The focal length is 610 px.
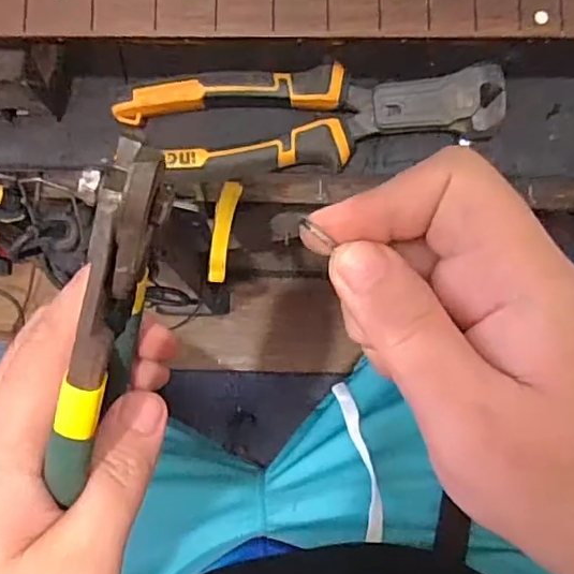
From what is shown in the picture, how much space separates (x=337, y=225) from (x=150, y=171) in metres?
0.063

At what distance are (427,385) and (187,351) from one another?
915mm

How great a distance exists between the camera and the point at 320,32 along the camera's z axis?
0.288 m

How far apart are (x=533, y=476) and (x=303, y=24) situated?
219 mm

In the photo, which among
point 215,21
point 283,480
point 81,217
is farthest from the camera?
point 283,480

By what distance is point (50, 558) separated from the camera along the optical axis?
0.191 metres

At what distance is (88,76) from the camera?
361 mm

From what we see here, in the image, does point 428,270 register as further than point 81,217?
No

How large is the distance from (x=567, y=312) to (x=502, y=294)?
0.019 meters

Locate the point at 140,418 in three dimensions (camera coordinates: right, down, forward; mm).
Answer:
(-55, 49, 227)

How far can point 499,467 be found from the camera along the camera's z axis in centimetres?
17.2

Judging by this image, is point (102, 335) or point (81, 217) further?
point (81, 217)

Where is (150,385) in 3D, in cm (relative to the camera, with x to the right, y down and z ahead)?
(-6.2, 4.5, 27.8)

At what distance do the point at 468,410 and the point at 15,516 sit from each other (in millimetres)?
143

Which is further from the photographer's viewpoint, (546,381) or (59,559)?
(59,559)

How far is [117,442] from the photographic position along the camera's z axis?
0.219 meters

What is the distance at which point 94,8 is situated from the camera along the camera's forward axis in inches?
11.40

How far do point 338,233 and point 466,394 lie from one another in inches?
2.40

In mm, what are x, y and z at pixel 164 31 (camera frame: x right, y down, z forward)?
(-57, -119, 288)

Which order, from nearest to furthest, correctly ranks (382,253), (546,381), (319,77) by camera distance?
(546,381) → (382,253) → (319,77)

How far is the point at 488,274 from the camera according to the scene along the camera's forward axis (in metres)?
0.177

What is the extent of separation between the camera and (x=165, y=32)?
288 mm

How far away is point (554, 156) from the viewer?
0.354 metres
